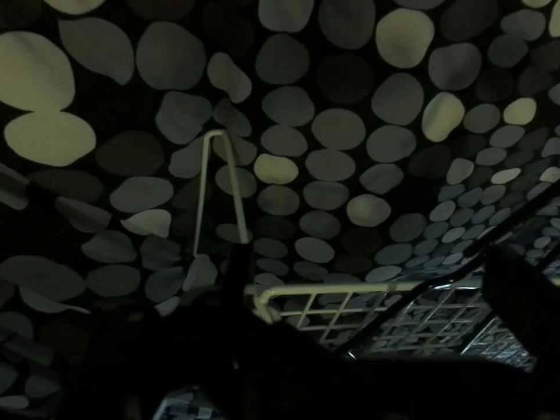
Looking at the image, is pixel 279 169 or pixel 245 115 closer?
pixel 245 115

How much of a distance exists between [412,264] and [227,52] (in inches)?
13.23

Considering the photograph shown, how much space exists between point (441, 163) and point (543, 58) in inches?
4.54

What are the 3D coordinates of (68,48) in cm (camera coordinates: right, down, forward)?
(-13.6, -10.5, 27.9)

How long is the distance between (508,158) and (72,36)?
0.388 metres

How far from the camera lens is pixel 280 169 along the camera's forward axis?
1.334ft

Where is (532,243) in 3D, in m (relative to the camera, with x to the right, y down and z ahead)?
(0.330, 0.044, 0.555)

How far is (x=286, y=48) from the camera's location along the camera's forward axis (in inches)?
12.21

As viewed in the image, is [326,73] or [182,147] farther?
[182,147]

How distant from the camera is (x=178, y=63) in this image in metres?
0.314

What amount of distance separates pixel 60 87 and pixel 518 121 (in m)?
0.369

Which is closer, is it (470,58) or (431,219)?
(470,58)

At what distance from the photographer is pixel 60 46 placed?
27.7 centimetres

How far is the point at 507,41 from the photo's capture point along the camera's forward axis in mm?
324

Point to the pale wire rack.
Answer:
[332,289]

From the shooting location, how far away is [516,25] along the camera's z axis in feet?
1.026

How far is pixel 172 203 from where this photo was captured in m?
0.429

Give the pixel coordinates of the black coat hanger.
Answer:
[396,307]

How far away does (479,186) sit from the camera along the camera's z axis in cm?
44.7
